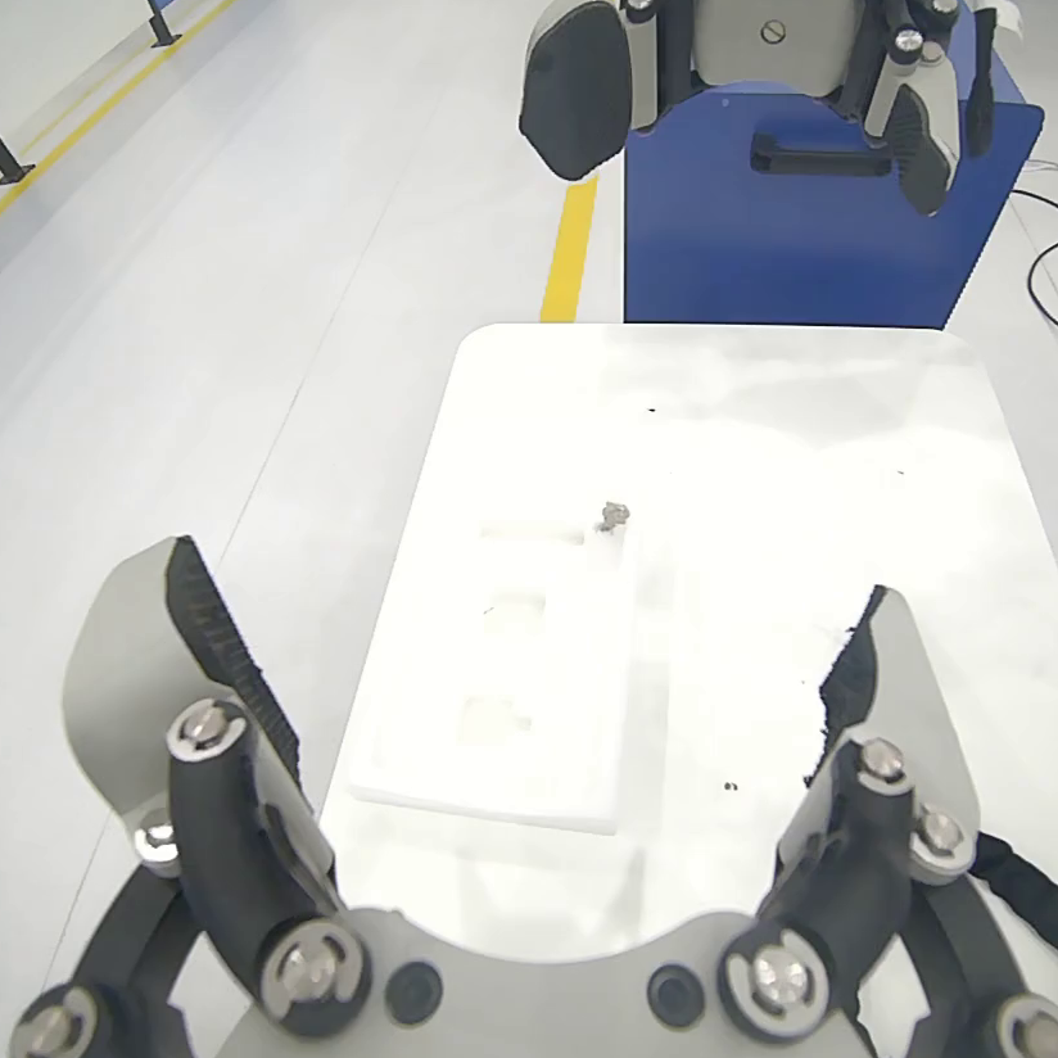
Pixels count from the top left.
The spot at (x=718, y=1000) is 41 centimetres above the table.
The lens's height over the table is 48 centimetres.
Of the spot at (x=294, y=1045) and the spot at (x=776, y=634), the spot at (x=776, y=634) is lower.
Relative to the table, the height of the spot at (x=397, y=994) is 41 centimetres.
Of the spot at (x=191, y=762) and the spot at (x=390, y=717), the spot at (x=191, y=762) is higher.
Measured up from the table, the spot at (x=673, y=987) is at 41 centimetres.
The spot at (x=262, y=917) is 41 centimetres above the table.
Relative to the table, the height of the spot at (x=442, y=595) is 3 centimetres.
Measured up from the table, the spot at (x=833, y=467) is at 0 centimetres.
